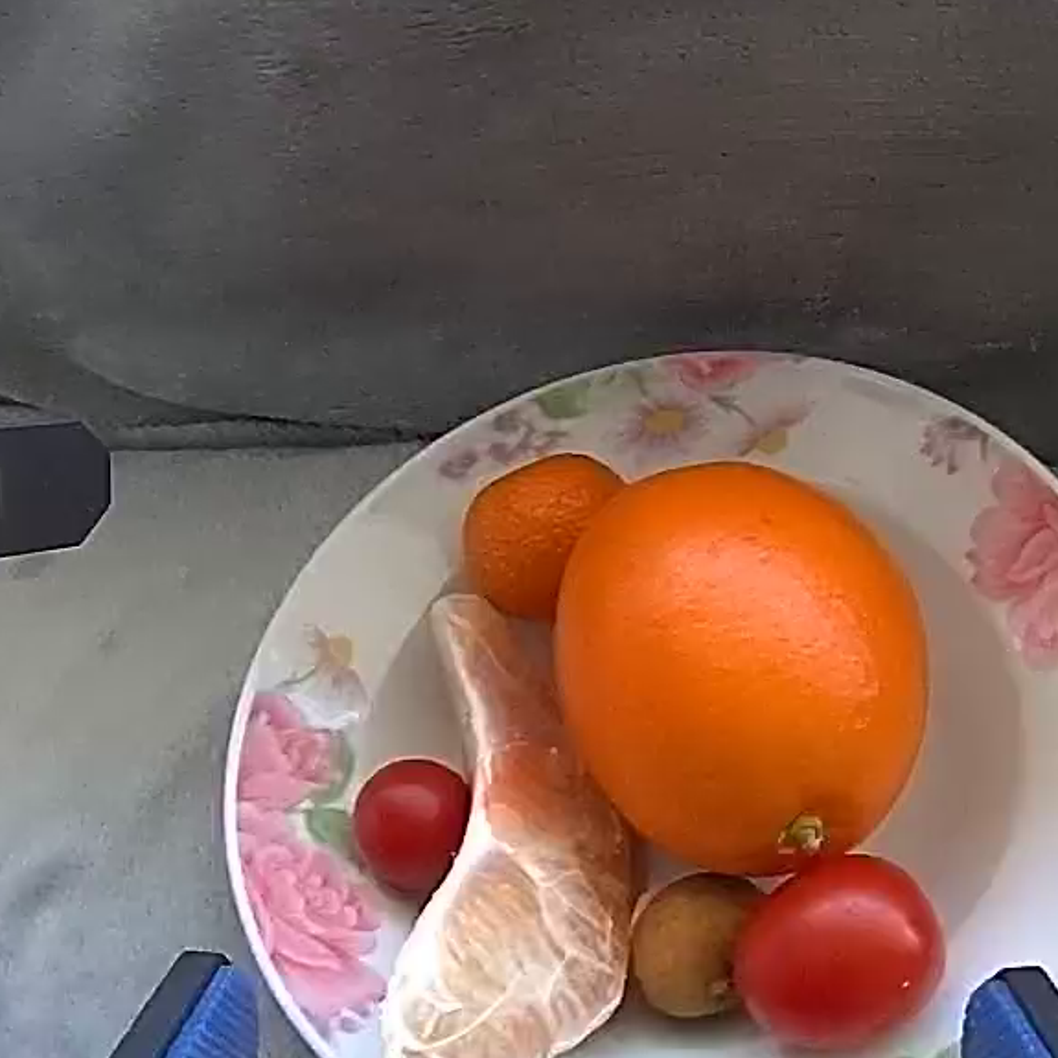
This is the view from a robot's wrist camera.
- If a scanner moves across this frame right to left, which of the cherry tomato near <414, 808> or the small brown fruit near <690, 926> gets scanned earlier?
(A) the cherry tomato (B) the small brown fruit
- B
- To slide the red tomato near <845, 943> to the horizontal centre of the photo, which way should it move, left or right?
(A) right (B) left
- B
- After exchanging the two side halves of this picture, would the left half contain the red tomato near <845, 943>?
(A) yes (B) no
- A
